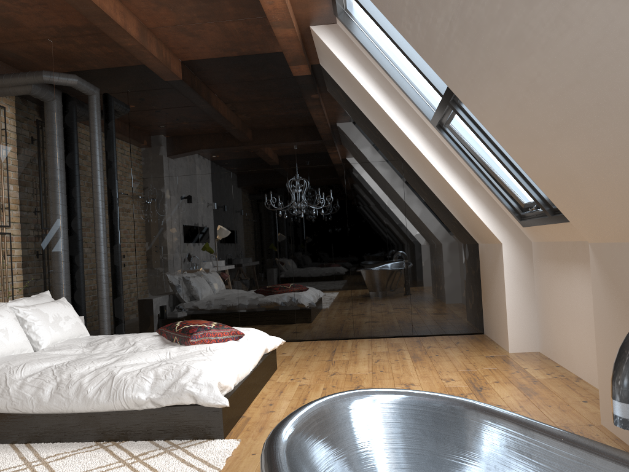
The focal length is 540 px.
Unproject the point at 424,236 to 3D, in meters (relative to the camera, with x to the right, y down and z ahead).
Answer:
(1.24, 0.01, 6.15)

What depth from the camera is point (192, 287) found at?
6.41 m

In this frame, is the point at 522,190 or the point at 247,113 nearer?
the point at 522,190

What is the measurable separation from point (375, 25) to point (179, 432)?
3.38m

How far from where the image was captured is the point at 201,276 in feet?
21.0

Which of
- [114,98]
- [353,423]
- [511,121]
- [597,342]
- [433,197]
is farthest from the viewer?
[114,98]

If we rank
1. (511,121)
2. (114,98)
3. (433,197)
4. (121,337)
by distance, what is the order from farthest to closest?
(114,98), (433,197), (121,337), (511,121)

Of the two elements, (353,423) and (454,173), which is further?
(454,173)

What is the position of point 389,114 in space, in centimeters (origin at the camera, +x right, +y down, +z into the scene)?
(70, -115, 513)

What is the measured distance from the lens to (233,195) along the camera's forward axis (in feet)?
20.9

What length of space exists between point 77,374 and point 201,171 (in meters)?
3.52

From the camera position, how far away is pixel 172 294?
6437mm

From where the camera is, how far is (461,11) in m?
2.29

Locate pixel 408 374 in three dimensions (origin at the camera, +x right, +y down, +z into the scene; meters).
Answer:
(0.76, 1.11, 4.38)

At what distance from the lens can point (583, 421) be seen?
3.06 meters

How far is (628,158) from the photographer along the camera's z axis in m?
2.01

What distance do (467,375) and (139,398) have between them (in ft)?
8.07

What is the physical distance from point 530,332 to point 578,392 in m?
1.37

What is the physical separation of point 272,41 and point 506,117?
12.9ft

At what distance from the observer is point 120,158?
653 cm

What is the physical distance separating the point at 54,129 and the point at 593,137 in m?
5.22

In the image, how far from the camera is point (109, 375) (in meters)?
3.26

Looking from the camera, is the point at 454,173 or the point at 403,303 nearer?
the point at 454,173
